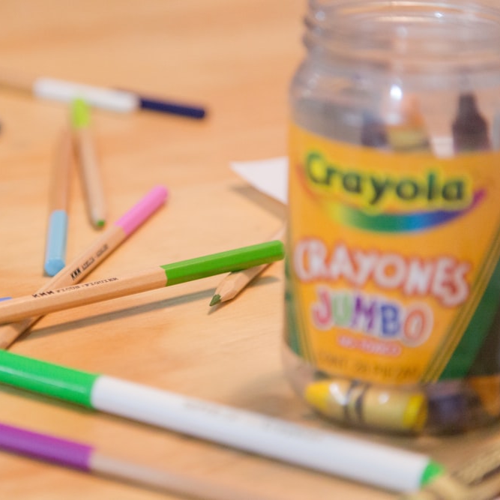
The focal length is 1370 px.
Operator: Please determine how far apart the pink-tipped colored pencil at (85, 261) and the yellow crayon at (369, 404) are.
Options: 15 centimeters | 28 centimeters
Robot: 15 centimeters
